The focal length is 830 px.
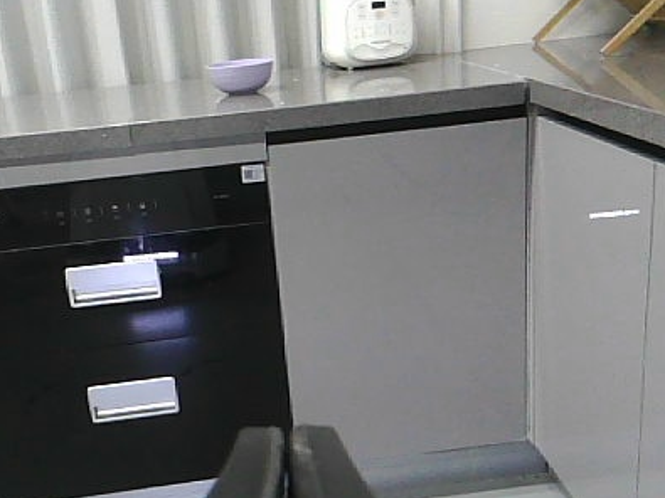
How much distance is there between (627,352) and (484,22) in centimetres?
110.3

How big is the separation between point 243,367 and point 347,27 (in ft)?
2.525

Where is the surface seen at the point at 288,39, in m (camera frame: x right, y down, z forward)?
(-0.107, -0.510, 2.061)

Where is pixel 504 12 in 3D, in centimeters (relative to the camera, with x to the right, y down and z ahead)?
(41.1, -56.8, 207.4)

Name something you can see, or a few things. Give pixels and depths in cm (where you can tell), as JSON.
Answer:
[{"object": "grey counter", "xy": [425, 79]}, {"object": "bowl", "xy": [241, 71], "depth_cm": 159.0}]

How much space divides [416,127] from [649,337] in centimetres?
54.3

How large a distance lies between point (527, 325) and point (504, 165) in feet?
1.057

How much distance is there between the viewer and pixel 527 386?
5.490 ft

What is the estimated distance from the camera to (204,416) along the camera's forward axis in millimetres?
1607

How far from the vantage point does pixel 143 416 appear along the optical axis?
1.588 metres

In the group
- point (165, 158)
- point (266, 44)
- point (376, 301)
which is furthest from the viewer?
point (266, 44)

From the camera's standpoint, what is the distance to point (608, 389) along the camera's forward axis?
1301mm

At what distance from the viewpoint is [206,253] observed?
4.932 ft

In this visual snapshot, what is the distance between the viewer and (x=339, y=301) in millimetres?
1567

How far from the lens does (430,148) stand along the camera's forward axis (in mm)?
1493

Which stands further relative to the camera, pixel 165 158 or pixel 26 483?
pixel 26 483

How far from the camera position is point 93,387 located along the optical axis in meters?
1.554

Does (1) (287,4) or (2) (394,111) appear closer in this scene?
(2) (394,111)
